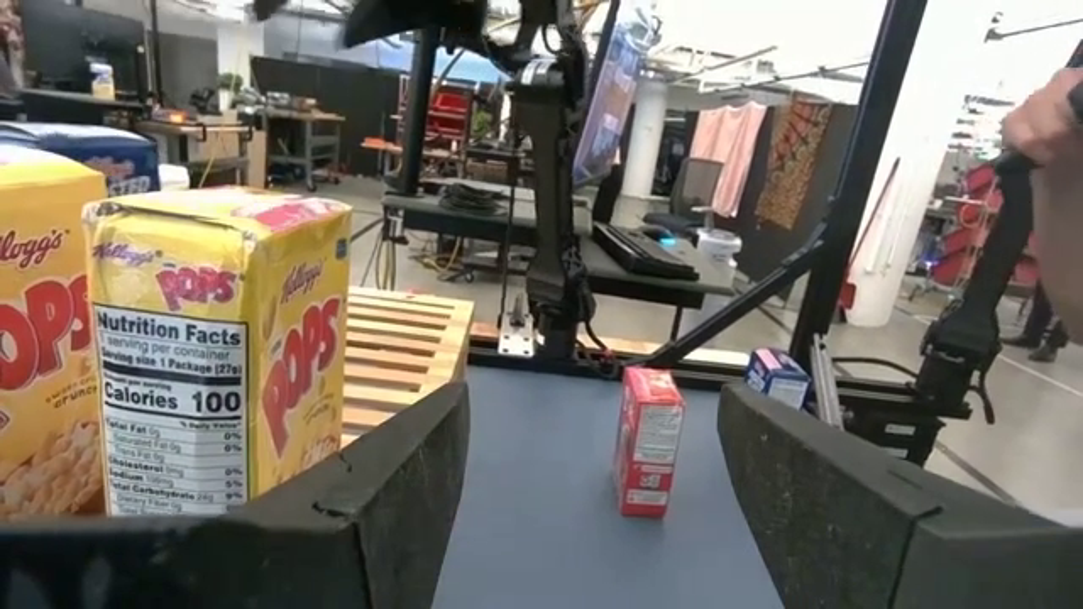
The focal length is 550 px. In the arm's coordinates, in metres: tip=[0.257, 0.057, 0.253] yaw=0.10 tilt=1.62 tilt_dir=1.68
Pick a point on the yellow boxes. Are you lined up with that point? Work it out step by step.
Yellow boxes: at (222, 340)
Spot straight below the gripper: below the image
Offset right in the image: about -0.085 m
Offset up in the image: about 0.020 m
Image right, in the arm's axes = (cos(yaw), sin(yaw)) = (cos(0.10), sin(0.10)) = (0.995, 0.100)
Image up, in the arm's axes = (-sin(yaw), cos(yaw)) = (-0.100, 0.995)
Move = offset right * image right + offset up * image up = -0.085 * (0.995, 0.100) + 0.020 * (-0.100, 0.995) = (-0.087, 0.011) m
New position = tip + move = (0.257, 0.057) + (-0.087, 0.011) = (0.170, 0.068) m
Length of the move = sqrt((-0.087)^2 + 0.011^2) = 0.088 m
Lined up (within 0.02 m)? 0.088 >= 0.02, so no
